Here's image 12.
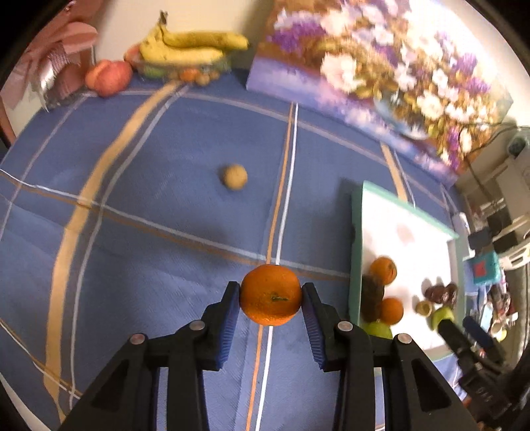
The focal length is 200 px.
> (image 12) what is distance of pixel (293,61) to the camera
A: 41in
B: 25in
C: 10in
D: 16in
C
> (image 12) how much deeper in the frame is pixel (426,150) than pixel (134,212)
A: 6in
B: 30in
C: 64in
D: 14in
A
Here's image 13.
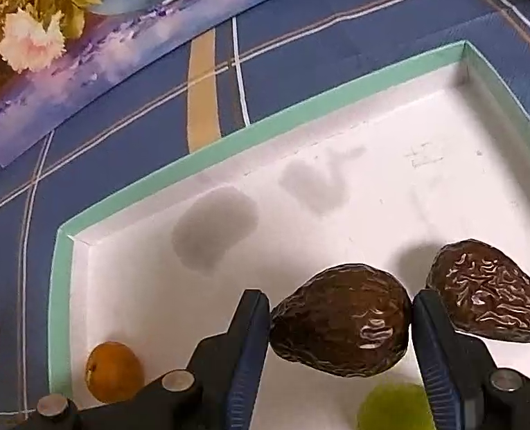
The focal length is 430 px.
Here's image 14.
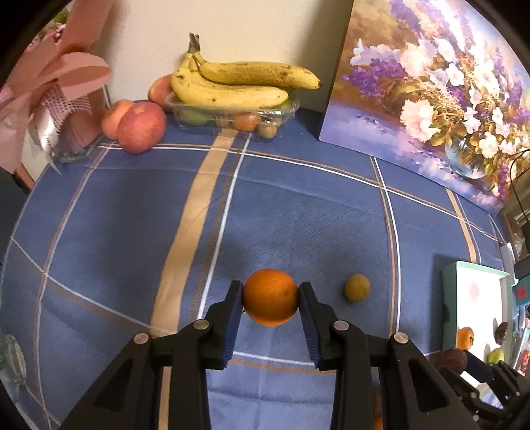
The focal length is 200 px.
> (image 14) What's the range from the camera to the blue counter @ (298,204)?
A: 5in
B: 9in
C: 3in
B
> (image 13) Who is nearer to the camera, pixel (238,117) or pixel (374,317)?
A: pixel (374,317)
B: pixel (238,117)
A
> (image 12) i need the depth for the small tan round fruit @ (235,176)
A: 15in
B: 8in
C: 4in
B
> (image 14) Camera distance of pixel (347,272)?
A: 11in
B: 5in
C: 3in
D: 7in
D
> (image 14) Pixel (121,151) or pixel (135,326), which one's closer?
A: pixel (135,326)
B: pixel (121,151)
A
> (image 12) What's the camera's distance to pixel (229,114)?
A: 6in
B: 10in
B
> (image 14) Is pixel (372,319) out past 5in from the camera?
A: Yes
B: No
A
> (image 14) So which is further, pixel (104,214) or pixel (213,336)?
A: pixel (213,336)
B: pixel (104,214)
B
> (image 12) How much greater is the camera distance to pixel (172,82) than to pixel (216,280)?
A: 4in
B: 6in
A
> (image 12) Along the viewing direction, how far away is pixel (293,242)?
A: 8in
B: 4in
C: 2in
A
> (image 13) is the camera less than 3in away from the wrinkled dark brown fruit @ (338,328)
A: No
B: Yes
A
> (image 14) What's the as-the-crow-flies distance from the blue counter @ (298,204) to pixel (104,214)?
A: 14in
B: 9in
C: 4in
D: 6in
B
